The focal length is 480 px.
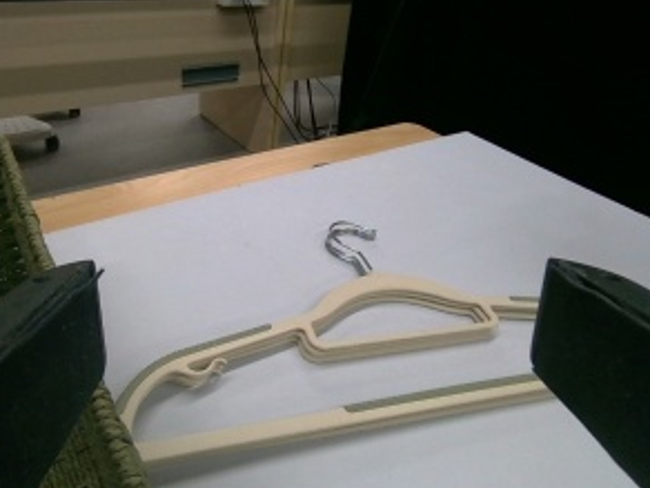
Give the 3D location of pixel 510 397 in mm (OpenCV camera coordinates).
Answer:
(124, 104, 340)

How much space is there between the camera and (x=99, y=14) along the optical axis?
1.254 metres

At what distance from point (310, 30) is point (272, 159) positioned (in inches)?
49.21

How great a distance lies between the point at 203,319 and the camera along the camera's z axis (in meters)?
0.353

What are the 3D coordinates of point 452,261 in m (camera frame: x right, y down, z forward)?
(0.117, 0.017, 0.467)

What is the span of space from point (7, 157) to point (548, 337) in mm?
302

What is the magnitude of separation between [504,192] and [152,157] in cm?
152.8

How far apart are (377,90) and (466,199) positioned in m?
1.089

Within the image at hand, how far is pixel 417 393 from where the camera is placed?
1.079 ft

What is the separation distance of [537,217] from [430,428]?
33.5 cm

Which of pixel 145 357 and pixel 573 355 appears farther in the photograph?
pixel 145 357

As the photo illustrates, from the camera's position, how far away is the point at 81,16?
1231mm

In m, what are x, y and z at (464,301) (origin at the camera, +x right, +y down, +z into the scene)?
(0.111, 0.047, 0.405)

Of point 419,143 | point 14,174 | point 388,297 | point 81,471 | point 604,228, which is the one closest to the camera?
point 81,471

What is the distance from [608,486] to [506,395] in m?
0.071

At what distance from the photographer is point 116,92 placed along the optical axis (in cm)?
139.2

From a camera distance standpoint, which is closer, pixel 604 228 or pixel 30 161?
pixel 604 228

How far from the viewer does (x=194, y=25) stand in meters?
1.440

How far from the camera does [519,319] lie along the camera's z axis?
41.1 centimetres

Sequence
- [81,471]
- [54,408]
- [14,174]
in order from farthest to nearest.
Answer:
[14,174] > [81,471] > [54,408]

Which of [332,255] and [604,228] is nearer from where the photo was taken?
[332,255]

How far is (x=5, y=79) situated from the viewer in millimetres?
1186

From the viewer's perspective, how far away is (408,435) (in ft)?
0.995
